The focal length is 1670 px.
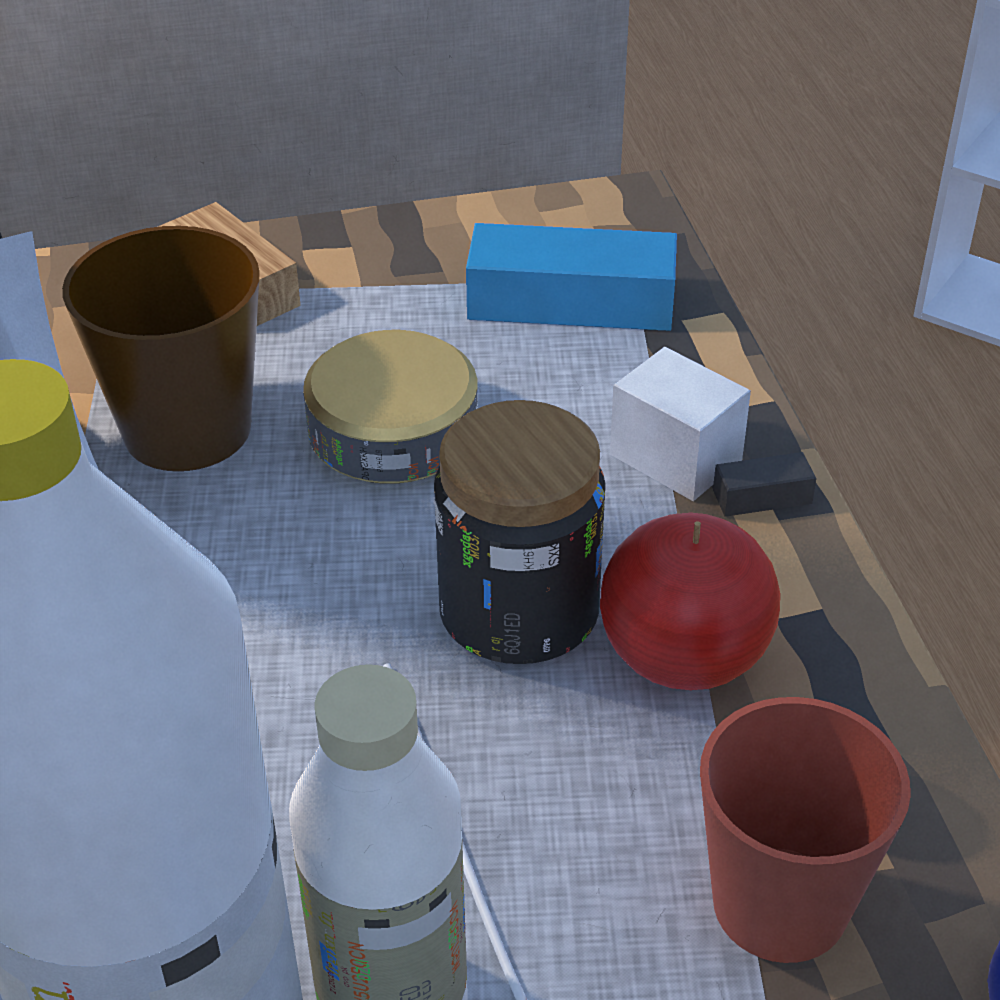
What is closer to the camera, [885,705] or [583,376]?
[885,705]

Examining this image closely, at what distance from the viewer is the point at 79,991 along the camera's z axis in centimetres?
44.7

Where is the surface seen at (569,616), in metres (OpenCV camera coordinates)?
(0.029, 0.049, 0.703)

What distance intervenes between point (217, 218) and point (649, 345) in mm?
251

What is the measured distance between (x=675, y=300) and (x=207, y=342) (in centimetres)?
28.2

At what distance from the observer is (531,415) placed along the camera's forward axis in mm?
692

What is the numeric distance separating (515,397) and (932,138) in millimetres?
2154

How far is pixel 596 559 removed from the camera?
699 millimetres

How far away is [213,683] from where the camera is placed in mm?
405

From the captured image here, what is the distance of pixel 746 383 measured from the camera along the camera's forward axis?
2.829 feet

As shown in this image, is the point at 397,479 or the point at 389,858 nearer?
the point at 389,858

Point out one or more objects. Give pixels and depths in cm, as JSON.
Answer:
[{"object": "block", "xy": [571, 276], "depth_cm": 87.6}, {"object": "cup", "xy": [174, 375], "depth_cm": 76.2}]

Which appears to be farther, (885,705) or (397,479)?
(397,479)

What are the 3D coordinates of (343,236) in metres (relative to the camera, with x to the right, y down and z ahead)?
(-0.090, -0.152, 0.963)

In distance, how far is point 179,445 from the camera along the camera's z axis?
0.799m

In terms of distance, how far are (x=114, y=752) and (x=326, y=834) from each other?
130 millimetres

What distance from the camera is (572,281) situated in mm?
878

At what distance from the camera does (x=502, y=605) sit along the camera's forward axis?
2.263ft
